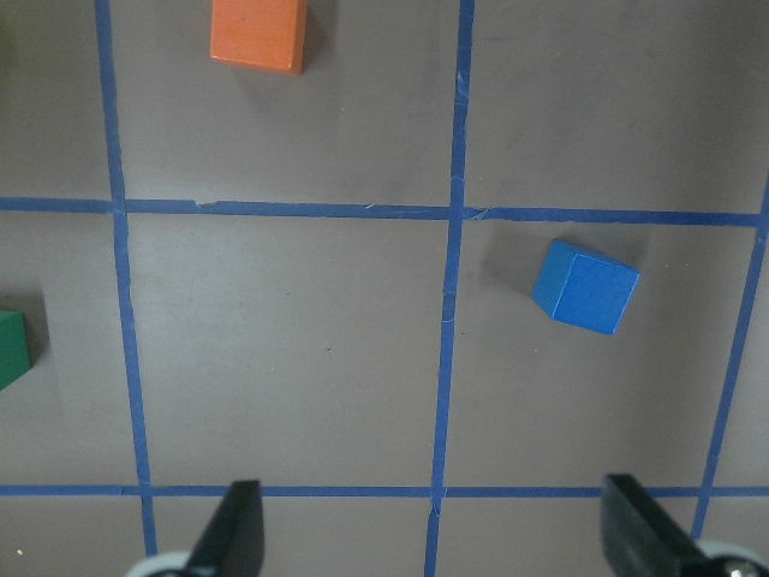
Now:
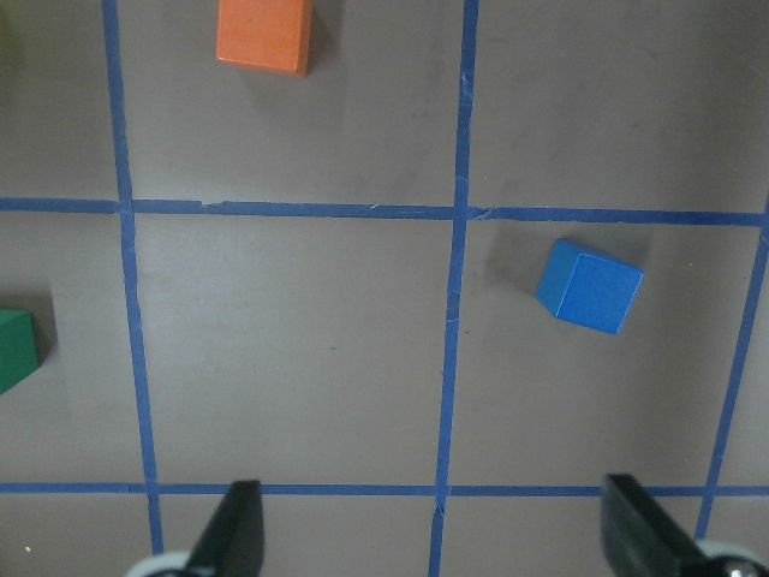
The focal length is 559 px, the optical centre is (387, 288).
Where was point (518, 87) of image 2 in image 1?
[514, 86]
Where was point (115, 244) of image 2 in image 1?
[108, 244]
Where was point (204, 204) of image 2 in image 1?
[198, 204]
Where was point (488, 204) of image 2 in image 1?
[484, 205]
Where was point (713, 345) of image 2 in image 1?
[709, 346]
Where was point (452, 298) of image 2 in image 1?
[448, 299]
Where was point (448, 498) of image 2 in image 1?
[444, 499]
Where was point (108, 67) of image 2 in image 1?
[101, 66]
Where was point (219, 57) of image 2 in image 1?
[212, 55]
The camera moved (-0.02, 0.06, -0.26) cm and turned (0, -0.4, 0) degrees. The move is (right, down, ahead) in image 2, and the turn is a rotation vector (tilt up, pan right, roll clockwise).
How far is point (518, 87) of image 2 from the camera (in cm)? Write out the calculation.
In image 1: (514, 86)
Lens distortion: small
Without the rotation = (514, 86) rotated by (0, 0.4, 0) degrees = (518, 86)
Disparity in y = 86 − 87 = -1 px, too small to triangulate
Depth ≈ 39.3 cm
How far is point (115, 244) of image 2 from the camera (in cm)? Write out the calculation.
In image 1: (108, 244)
Lens distortion: small
Without the rotation = (108, 244) rotated by (0, 0.4, 0) degrees = (113, 244)
Disparity in x = 113 − 115 = -2 px, too small to triangulate
Depth ≈ 41.6 cm
